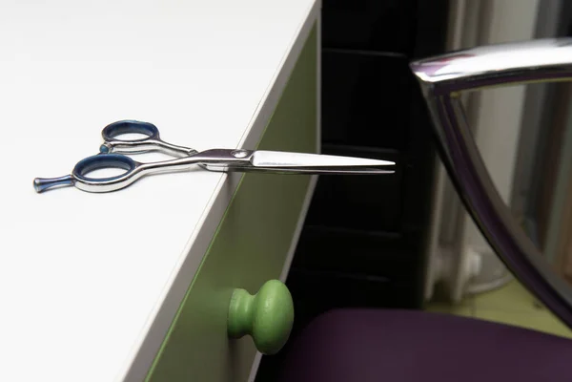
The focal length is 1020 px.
**What does the round knob @ x=262, y=316 measure across? Measure in metres. Digits only.**
0.03

**Estimate the physical length of the scissor handle ring @ x=103, y=164 from the picture. Measure in metres. Digits only.**
0.03

**What is the maximum extent of the stainless steel scissors @ x=194, y=160? Measure in metres. Digits only.**
0.16

**From this photo, how wide is the scissor blade @ x=318, y=163? Measure in metres. Digits only.**
0.01

**How long is the scissor blade @ x=318, y=163 in reality? Measure in metres. Digits only.**
0.07

